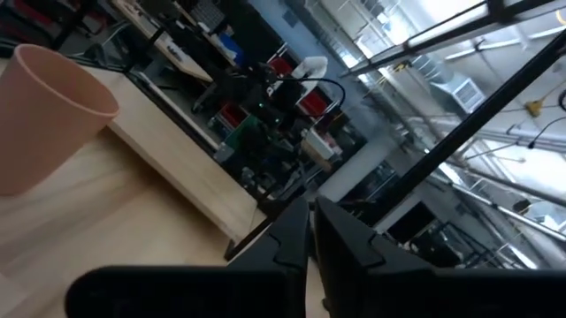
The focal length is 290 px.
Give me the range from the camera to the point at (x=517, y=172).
Around 12.3 feet.
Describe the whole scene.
The view is tilted, with a black gripper at the bottom over a light wooden surface and a pinkish-orange, cup-like container at the left. Behind it is a cluttered indoor workspace with tables, red and white items and assorted equipment. Bright lights, pipes and metal framing run along the ceiling at the upper right.
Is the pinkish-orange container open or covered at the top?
It is open at the top, with no lid on it.
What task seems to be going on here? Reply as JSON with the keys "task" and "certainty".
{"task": "unclear; the gripper is over a wooden surface and isn't holding anything visible", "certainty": "low"}
